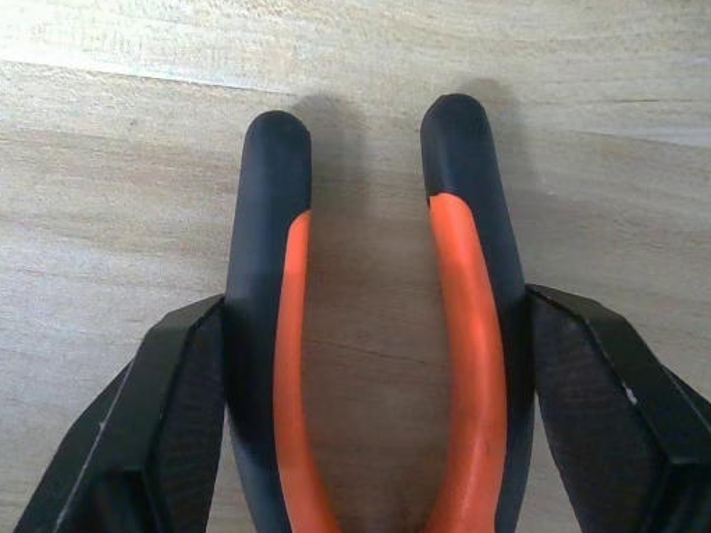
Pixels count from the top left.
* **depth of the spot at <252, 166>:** 9.7 cm
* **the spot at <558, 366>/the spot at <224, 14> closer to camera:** the spot at <558, 366>
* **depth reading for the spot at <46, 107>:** 10.4 cm
